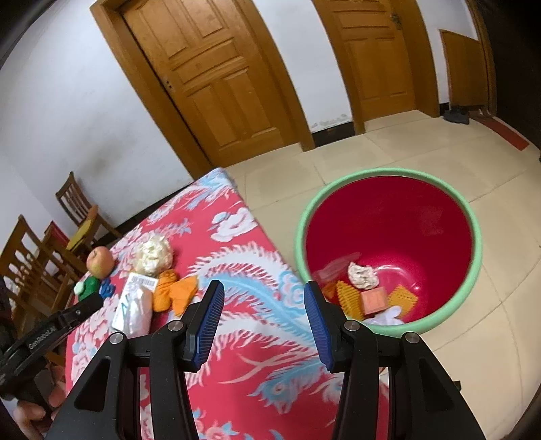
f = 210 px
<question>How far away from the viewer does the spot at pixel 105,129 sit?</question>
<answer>1131 millimetres</answer>
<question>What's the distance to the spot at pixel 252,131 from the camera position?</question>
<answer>1587 millimetres</answer>
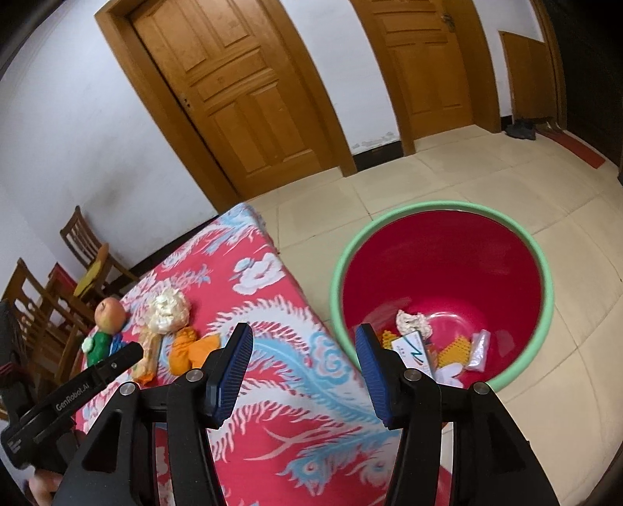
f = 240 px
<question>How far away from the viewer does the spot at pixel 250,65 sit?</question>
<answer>1093 millimetres</answer>
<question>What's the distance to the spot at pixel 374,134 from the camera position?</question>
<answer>1302 millimetres</answer>
